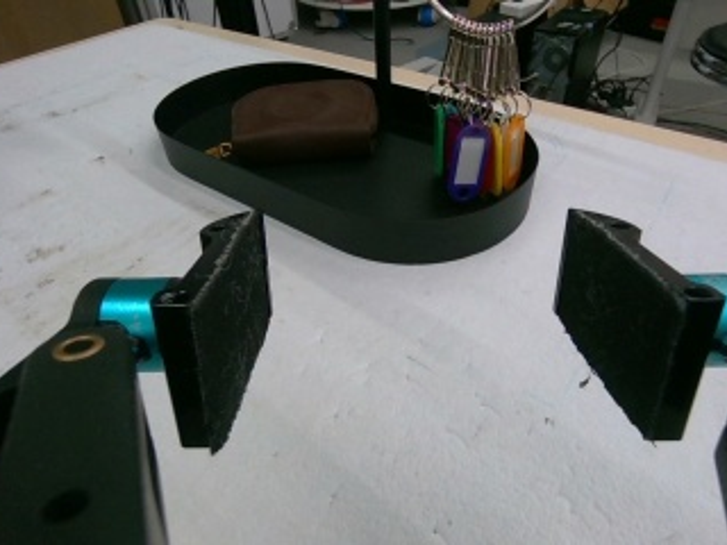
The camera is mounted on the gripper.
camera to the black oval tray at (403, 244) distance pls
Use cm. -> I'd estimate 26.2 cm.
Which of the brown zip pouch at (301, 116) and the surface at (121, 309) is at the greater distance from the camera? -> The farther one is the brown zip pouch at (301, 116).
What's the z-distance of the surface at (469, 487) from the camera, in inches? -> 7.0 in.
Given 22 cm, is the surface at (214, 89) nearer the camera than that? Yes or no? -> No
